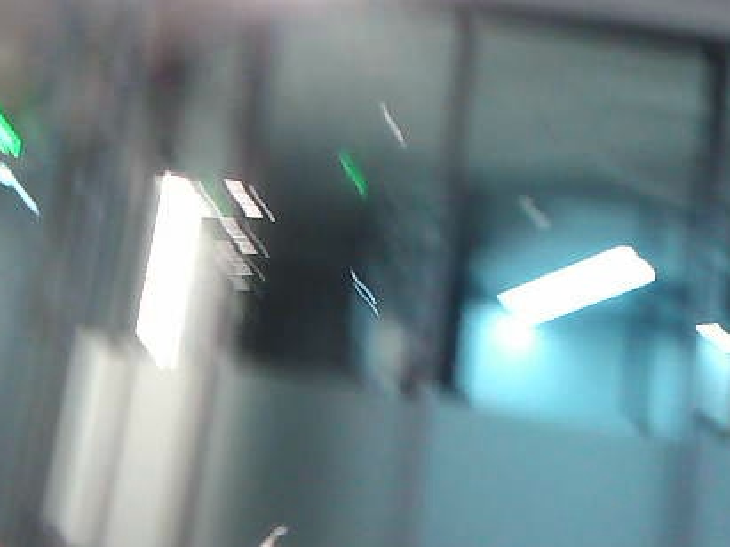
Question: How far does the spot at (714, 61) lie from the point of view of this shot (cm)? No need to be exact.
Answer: The camera is 301 centimetres from the spot at (714, 61).

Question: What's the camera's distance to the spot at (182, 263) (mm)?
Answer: Somewhere near 3552 millimetres.

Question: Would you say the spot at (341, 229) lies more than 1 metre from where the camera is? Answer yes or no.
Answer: yes

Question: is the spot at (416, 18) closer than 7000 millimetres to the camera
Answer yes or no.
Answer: yes

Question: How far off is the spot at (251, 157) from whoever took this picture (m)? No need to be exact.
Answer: Roughly 3.34 metres from the viewpoint.

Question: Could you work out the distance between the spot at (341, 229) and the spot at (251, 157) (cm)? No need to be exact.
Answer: 48 centimetres

